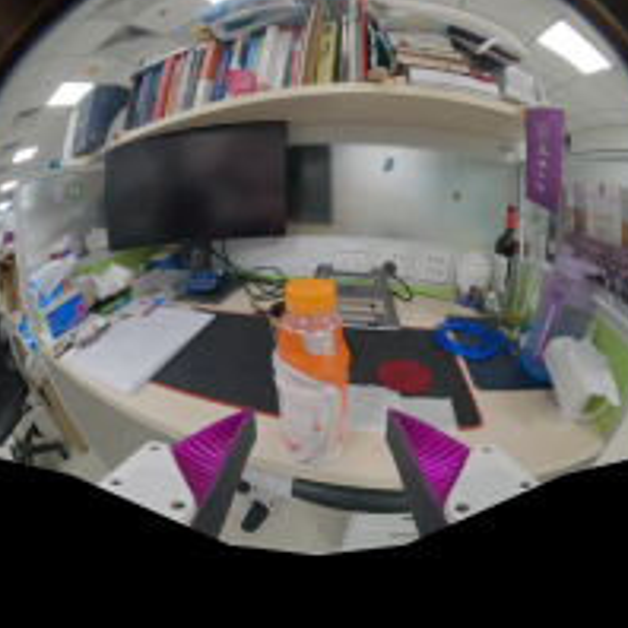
The segment joining the black desk mat at 461,388 and the dark mat at 220,363 has a length of 38.7 centimeters.
The distance from the camera to the pale desk at 207,410 is 34.2 centimeters.
Between the dark monitor at 201,179 and the black desk mat at 461,388, the one more in the foreground is the black desk mat.
Of the spot at 214,350 and the spot at 296,306, the camera is closer to the spot at 296,306.
